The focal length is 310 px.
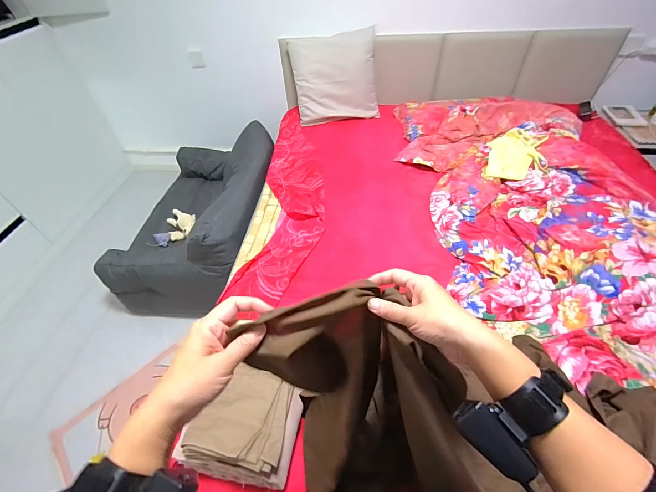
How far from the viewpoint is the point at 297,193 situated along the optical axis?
1.376 meters

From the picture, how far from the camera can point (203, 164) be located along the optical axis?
2015mm

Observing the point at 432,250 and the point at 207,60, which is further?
the point at 207,60

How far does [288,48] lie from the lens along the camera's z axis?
1.629m

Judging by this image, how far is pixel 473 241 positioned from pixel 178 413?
1.054 m

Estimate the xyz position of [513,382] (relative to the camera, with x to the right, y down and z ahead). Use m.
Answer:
(0.164, 0.121, 0.276)

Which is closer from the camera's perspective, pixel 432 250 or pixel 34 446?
pixel 432 250

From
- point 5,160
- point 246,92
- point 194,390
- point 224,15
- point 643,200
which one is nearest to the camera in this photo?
point 194,390

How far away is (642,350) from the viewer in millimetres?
807

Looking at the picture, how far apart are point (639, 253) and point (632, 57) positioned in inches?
59.55

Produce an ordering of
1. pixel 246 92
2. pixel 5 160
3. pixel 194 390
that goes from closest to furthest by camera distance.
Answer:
pixel 194 390
pixel 5 160
pixel 246 92

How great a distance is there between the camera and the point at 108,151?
6.955ft

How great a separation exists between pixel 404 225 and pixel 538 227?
0.452 meters

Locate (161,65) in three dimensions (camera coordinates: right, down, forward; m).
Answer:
(-1.143, -1.242, 2.140)

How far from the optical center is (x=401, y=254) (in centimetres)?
115.8

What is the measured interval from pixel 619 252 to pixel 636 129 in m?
1.337

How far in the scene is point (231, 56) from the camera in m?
2.316

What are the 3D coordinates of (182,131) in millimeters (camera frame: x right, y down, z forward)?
(-1136, -898, 2434)

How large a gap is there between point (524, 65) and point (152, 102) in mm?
2377

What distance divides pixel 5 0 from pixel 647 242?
2.812 m

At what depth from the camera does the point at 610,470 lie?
23.6cm

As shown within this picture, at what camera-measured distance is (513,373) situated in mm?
276
